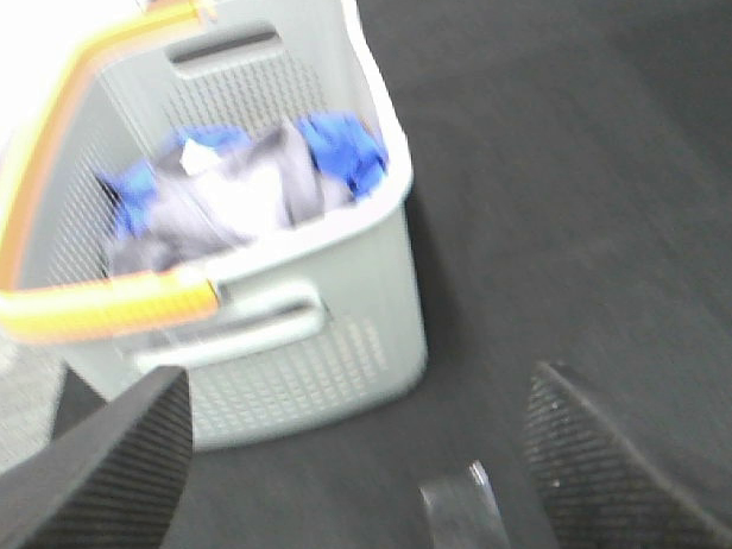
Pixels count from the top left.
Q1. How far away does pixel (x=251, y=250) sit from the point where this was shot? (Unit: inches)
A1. Roughly 12in

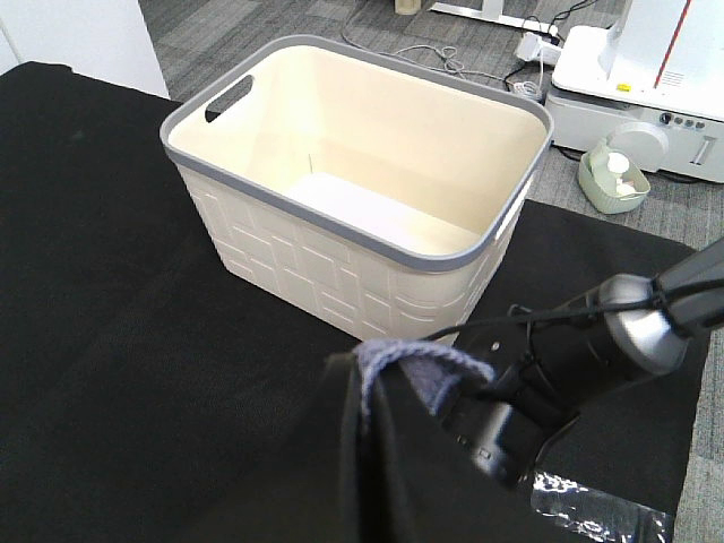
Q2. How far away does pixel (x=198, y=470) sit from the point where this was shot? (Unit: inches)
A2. Roughly 22in

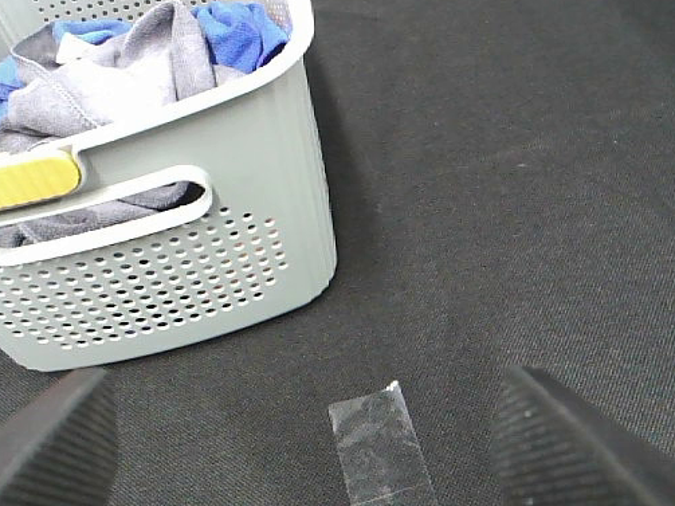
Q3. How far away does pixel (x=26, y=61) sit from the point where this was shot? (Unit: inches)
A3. Roughly 19in

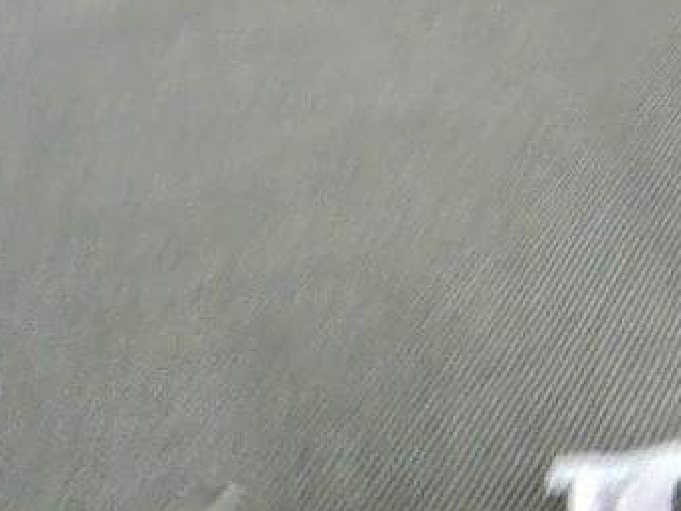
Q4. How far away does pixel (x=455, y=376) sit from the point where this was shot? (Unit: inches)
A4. Roughly 9in

